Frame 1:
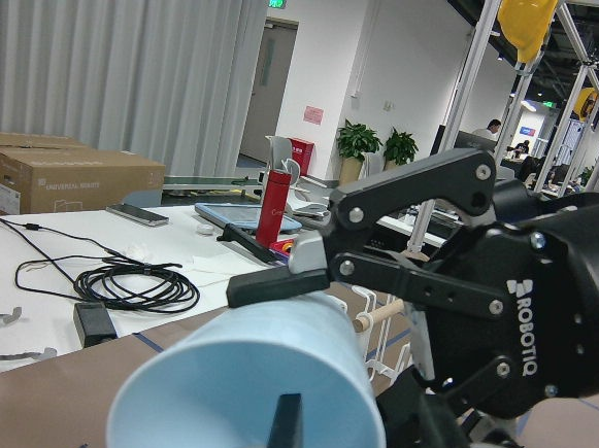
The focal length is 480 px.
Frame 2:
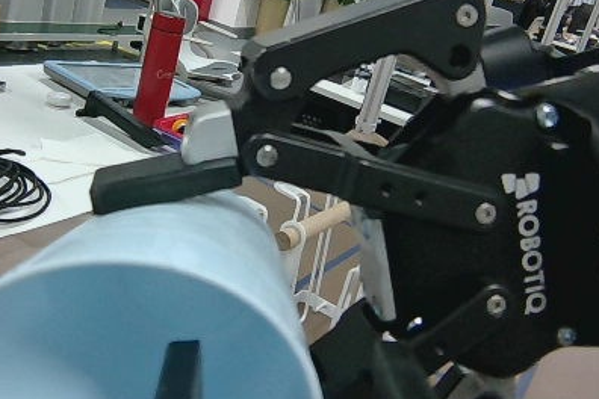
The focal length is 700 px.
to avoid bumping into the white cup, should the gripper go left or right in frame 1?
Right
